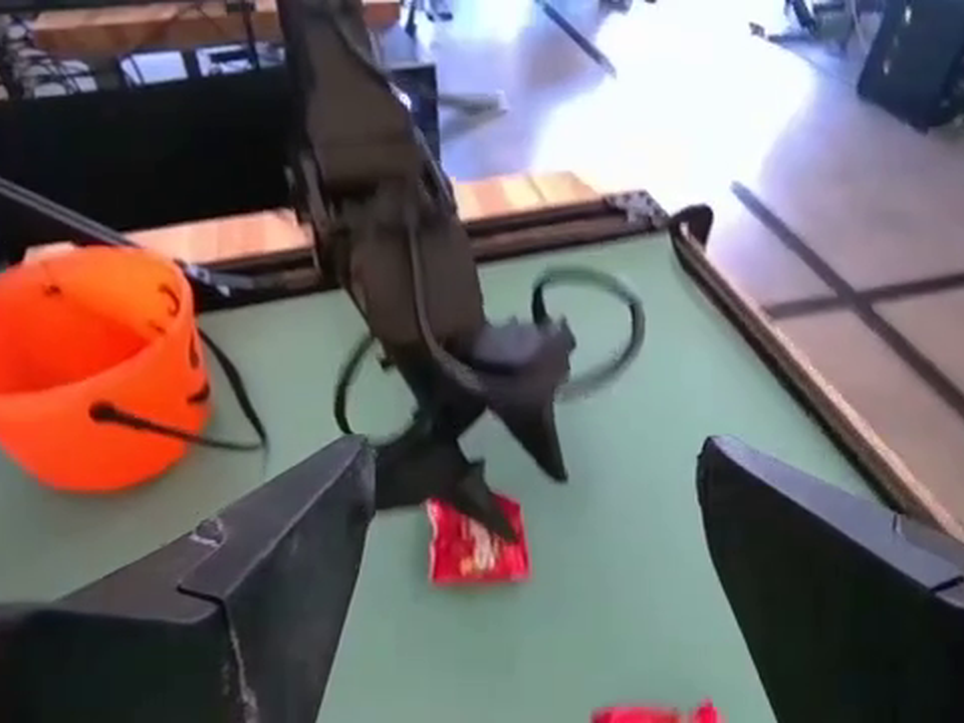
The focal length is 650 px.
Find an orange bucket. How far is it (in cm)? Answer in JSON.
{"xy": [61, 354], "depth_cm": 55.9}
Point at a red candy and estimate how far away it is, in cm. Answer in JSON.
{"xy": [476, 559], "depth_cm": 47.0}
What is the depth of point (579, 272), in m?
0.701
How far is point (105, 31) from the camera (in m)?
1.511
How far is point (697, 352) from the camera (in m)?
0.645
